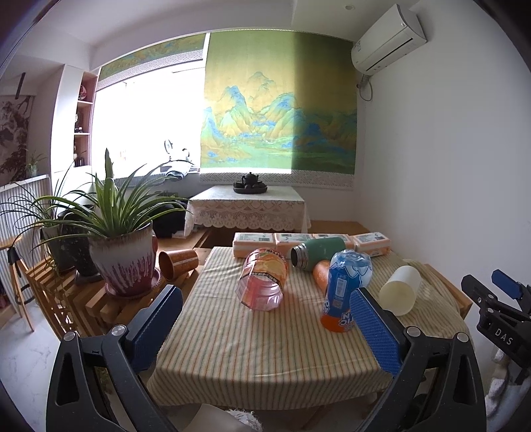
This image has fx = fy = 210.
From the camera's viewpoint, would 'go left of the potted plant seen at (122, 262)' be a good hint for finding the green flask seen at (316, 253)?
No
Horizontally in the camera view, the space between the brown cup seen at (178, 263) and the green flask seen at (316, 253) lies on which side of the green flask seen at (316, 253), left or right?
Left
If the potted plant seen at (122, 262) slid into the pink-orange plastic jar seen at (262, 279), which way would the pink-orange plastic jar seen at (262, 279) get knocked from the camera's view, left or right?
Right
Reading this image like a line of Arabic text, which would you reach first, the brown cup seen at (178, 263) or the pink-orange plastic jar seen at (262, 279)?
The pink-orange plastic jar
